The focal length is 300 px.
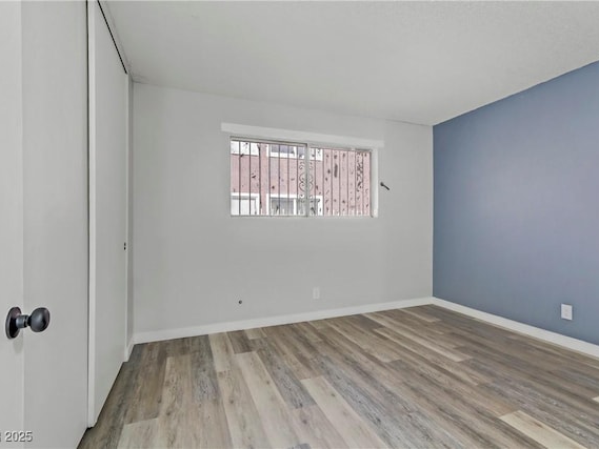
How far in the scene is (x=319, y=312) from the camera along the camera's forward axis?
353cm

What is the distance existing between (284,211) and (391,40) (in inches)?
77.0

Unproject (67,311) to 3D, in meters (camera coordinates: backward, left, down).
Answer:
(-1.39, 1.03, 0.39)

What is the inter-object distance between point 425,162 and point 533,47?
1953 mm

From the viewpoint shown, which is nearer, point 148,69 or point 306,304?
point 148,69

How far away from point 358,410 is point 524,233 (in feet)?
8.15

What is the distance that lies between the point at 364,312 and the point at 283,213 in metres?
1.58

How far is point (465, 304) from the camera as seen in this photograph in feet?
11.9

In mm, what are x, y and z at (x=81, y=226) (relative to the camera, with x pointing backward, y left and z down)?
(-1568, 1091, 11)

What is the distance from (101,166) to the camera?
5.93 feet

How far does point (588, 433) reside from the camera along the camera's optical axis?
5.10 feet

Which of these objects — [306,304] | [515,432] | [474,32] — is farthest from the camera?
[306,304]

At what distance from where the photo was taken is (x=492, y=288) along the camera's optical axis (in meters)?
3.31

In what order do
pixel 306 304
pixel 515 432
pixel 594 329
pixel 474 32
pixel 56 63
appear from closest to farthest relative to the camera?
pixel 56 63 < pixel 515 432 < pixel 474 32 < pixel 594 329 < pixel 306 304

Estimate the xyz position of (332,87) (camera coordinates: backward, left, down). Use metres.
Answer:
(-2.93, -0.32, -1.32)

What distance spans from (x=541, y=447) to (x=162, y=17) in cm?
323

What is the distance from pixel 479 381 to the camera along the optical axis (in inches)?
82.5

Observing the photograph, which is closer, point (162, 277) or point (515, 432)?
point (515, 432)

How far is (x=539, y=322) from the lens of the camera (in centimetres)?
285

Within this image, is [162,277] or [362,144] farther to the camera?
[362,144]

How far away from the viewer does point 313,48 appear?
2291 mm

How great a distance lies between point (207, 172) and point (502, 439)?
300 cm

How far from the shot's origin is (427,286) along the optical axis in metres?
4.12
